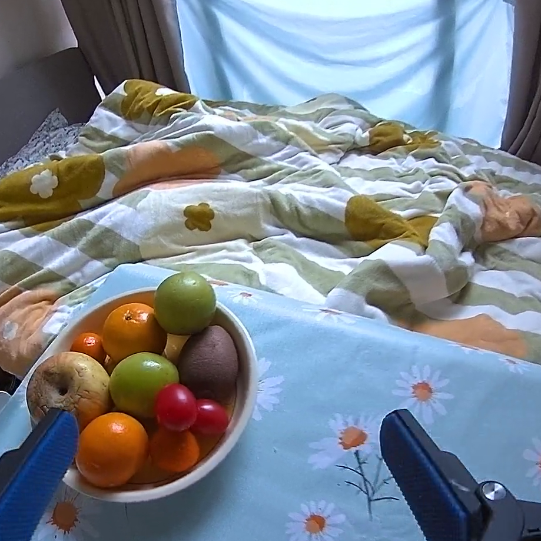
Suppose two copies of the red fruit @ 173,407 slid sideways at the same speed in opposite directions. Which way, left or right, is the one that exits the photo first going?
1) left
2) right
1
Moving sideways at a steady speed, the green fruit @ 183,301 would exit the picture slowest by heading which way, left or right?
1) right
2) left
1
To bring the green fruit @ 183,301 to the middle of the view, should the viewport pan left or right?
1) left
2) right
1
